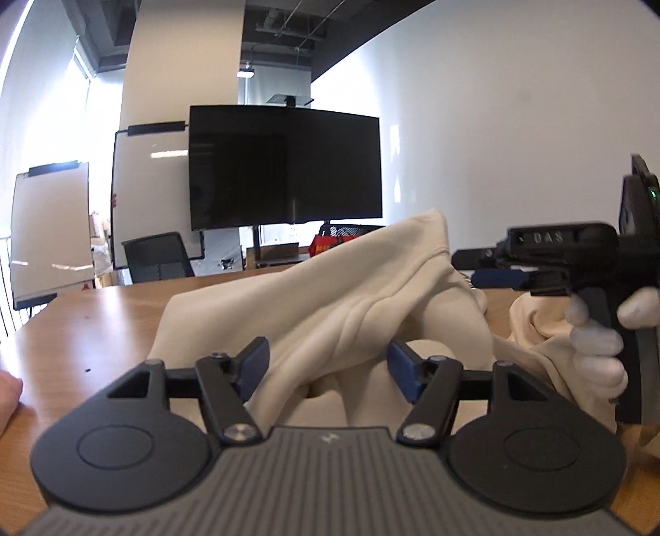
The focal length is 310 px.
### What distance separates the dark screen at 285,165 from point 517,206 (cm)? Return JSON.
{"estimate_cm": 123}

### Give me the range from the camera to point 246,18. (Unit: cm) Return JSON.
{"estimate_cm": 229}

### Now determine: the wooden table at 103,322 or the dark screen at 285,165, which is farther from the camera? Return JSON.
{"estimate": "dark screen"}

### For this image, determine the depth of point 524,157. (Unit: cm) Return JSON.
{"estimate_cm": 124}

